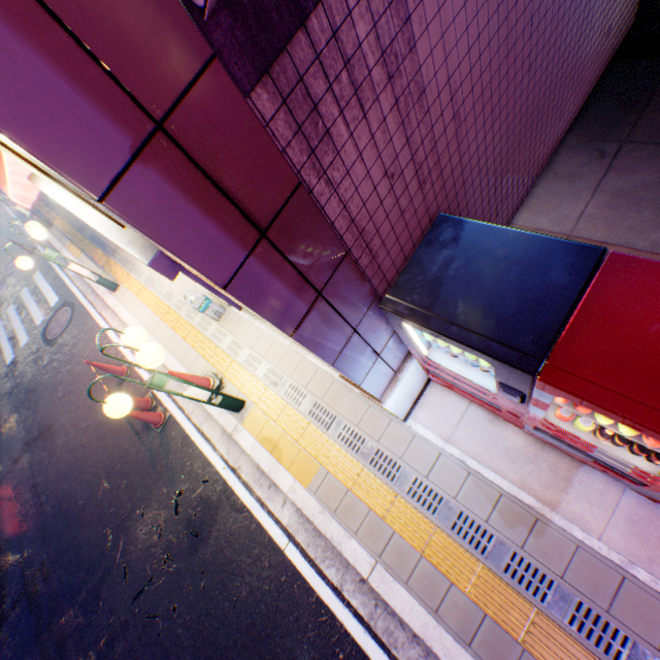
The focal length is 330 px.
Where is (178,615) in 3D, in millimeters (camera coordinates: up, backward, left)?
(-4010, -4641, 2125)

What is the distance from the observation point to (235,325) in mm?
6164

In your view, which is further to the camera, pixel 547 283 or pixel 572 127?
pixel 572 127

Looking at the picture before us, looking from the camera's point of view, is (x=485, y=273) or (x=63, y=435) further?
(x=63, y=435)

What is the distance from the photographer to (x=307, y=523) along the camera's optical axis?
4344 millimetres

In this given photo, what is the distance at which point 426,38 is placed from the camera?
2006 mm

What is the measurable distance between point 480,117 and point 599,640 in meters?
4.51

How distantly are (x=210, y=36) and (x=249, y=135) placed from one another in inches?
12.9

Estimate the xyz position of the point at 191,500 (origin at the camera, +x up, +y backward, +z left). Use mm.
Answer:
(-2746, -5309, 2231)

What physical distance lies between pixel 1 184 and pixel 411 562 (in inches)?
398

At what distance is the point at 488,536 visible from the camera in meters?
3.32

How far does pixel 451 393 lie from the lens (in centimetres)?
402

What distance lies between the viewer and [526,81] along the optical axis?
3.21 meters

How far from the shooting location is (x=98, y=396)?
7543mm

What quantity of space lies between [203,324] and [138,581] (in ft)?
14.1

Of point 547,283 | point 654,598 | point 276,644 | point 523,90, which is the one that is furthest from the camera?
point 276,644

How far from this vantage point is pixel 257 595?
14.0ft

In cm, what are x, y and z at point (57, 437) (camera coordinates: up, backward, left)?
(-249, -761, 629)

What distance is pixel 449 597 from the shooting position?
10.7 ft

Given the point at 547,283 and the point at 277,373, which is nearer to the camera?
the point at 547,283

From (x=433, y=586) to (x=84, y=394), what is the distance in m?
8.28

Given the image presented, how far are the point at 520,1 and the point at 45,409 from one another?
1132 cm

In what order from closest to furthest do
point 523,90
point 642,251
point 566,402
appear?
point 566,402, point 523,90, point 642,251
